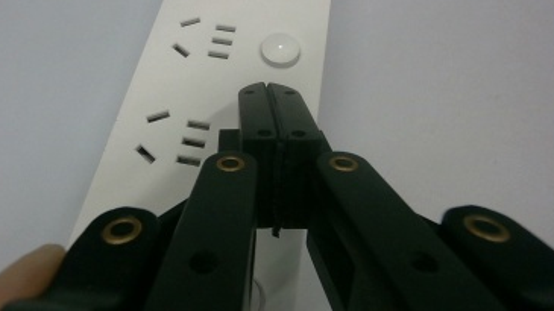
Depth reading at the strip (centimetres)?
12
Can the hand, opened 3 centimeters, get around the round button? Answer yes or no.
Yes.
